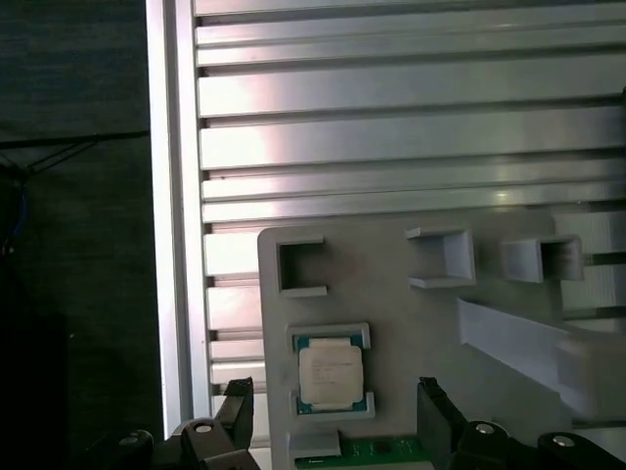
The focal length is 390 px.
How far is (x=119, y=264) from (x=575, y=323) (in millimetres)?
1142

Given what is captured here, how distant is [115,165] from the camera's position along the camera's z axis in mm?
1157

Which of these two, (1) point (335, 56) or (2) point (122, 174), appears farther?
(2) point (122, 174)

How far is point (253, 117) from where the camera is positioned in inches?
11.59

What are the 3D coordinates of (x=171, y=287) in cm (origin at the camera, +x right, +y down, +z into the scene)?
(-10.4, 3.6, 28.9)

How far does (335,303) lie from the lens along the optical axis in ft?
0.92

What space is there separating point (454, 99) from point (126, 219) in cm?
107.8

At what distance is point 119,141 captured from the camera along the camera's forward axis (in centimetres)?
116.0

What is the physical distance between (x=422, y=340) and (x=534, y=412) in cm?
9.7

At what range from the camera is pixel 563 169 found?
0.29 meters

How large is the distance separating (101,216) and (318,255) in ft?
3.52

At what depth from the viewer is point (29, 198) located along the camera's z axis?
1151 mm

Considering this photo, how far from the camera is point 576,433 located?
0.28 m

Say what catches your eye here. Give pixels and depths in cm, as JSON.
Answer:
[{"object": "cpu", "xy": [332, 376], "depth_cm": 26.3}]

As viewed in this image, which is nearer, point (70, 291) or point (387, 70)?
point (387, 70)

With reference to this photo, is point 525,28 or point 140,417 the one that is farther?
point 140,417

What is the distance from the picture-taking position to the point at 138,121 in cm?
116.8

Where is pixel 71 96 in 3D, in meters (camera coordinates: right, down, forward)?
(-0.733, -0.437, 1.176)
